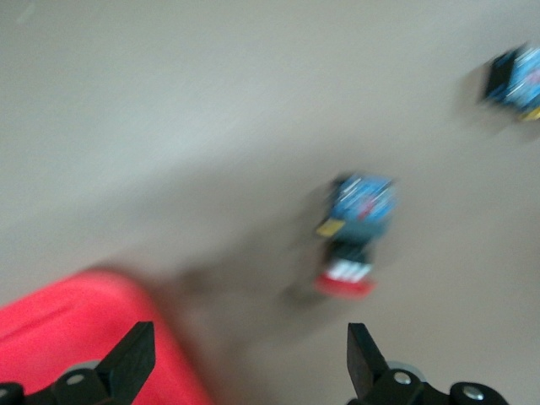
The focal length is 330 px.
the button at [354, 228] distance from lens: 9 inches
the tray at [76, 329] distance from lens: 8 inches
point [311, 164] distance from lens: 9 inches
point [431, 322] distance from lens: 10 inches
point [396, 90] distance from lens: 9 inches
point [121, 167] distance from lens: 8 inches
